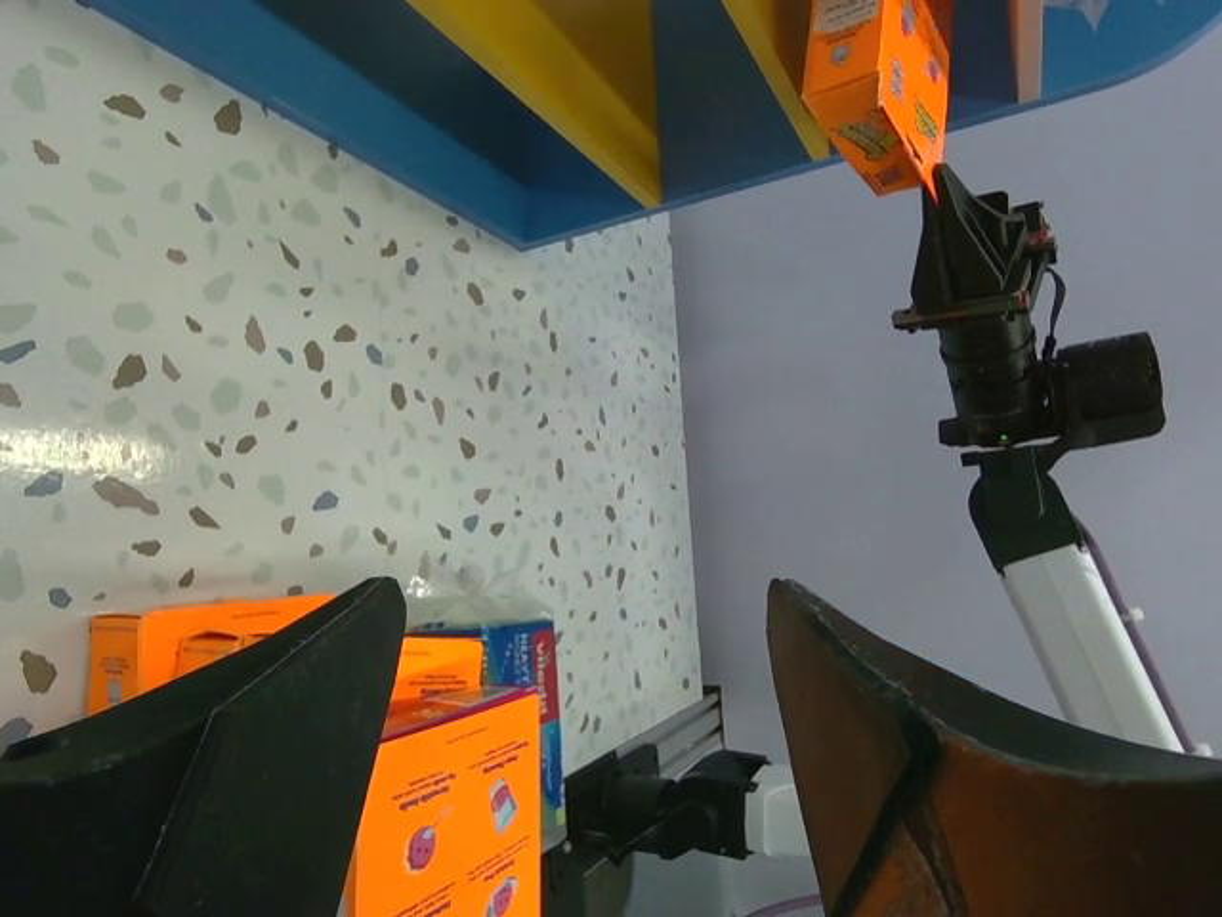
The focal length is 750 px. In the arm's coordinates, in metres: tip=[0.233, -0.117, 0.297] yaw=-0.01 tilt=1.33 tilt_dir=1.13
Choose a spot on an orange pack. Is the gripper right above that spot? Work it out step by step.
Orange pack: pixel (875, 86)
Spot straight below the gripper: left of the picture
Error right in the picture ≈ 0.198 m
Error up in the picture ≈ 0.252 m
Picture right, in the arm's axes = (cos(yaw), sin(yaw)) = (cos(-0.01), sin(-0.01)) = (1.000, -0.010)
Picture up, in the arm's axes = (-sin(yaw), cos(yaw)) = (0.010, 1.000)
Move = error right × picture right + error up × picture up = 0.198 × (1.000, -0.010) + 0.252 × (0.010, 1.000) = (0.201, 0.250) m
New position = tip + move = (0.233, -0.117) + (0.201, 0.250) = (0.434, 0.133) m
Length of the move = √(0.201² + 0.250²) = 0.321 m
Lined up (within 0.02 m)? 0.321 ≥ 0.02, so no
